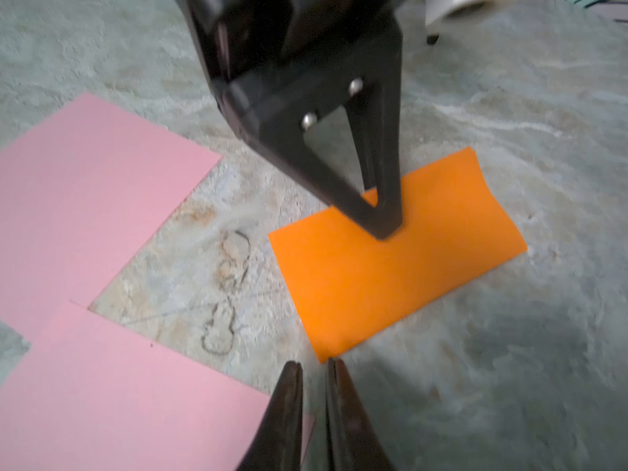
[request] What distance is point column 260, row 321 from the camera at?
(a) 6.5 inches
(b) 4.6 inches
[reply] b
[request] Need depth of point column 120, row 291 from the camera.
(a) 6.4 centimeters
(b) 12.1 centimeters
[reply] b
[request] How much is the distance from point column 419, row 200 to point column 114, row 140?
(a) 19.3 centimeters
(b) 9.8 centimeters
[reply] a
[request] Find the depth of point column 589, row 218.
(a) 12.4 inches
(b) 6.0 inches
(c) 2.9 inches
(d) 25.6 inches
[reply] b
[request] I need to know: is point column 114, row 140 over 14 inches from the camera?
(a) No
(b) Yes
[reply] a
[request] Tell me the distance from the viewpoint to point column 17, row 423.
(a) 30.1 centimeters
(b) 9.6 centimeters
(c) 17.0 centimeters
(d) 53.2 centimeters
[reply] b
